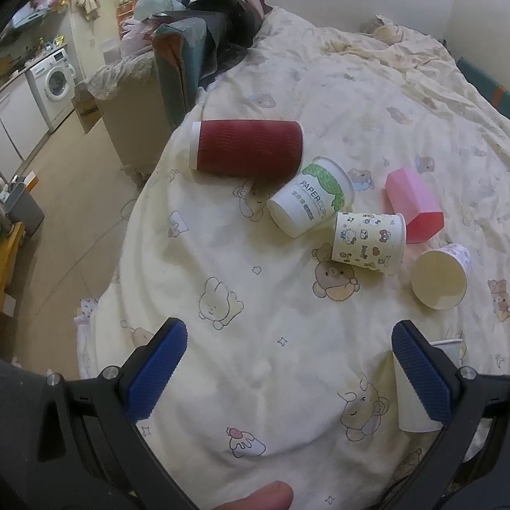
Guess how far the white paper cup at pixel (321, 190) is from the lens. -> Roughly 24.8 cm.
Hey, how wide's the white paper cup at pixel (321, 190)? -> Roughly 6.0 cm.
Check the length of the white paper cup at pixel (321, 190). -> Roughly 9.5 cm.
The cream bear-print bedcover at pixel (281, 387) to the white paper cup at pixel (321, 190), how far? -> Roughly 19.3 cm.
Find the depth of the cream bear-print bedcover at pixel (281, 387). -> Roughly 17.6 cm.
